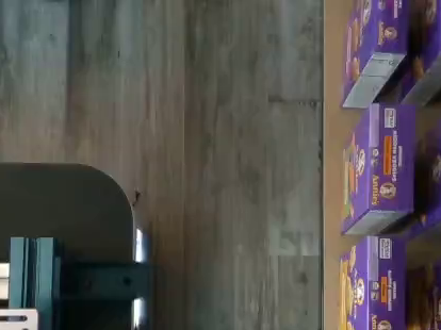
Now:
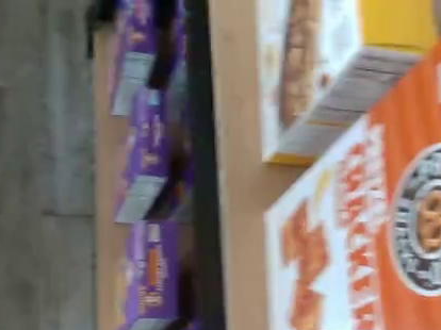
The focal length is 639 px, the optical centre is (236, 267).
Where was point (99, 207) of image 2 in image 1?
[327, 91]
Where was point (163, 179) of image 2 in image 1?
[398, 56]
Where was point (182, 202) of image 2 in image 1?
[418, 82]
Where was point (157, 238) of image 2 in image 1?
[392, 124]
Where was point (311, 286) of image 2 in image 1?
out of view
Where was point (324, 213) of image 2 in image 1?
out of view
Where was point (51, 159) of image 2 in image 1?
[278, 41]
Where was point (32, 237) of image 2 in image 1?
[259, 125]
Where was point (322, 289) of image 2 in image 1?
out of view
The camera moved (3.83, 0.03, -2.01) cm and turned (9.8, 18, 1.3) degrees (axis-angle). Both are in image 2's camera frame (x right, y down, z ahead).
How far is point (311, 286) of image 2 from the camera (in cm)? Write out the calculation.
In image 1: out of view, so can't triangulate
Depth ≈ 33.3 cm
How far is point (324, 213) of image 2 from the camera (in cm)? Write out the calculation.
In image 1: out of view, so can't triangulate
Depth ≈ 32.5 cm
